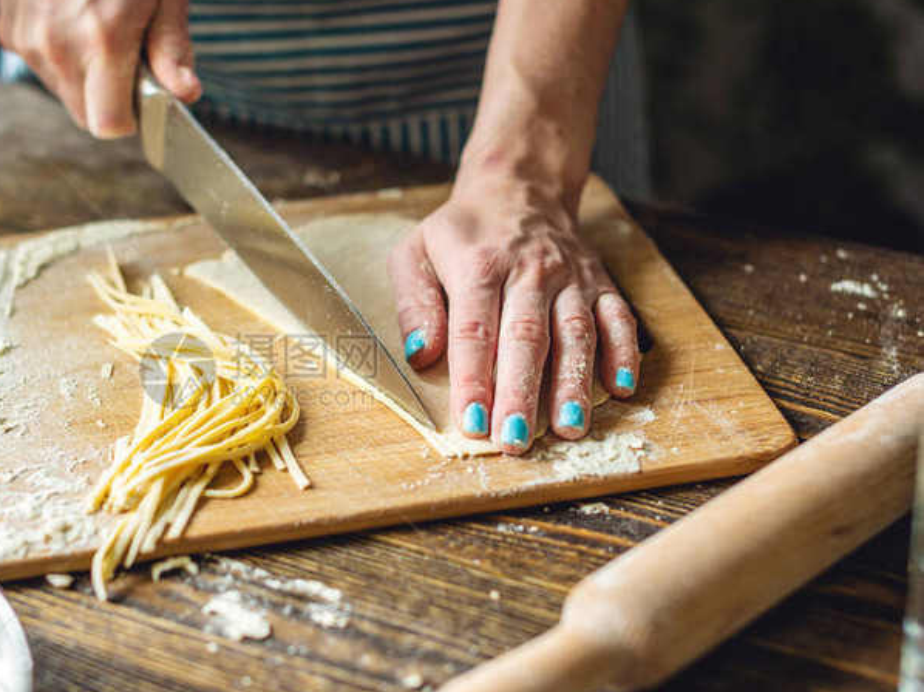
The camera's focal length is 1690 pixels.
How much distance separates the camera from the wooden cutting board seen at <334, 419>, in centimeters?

Roughly 71.0 cm from the viewpoint.

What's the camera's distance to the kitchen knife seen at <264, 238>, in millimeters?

Approximately 769 mm.

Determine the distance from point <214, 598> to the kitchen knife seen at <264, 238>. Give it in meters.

Estimated: 0.201 m.

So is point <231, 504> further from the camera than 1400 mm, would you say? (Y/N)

N

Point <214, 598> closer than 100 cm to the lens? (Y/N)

Y

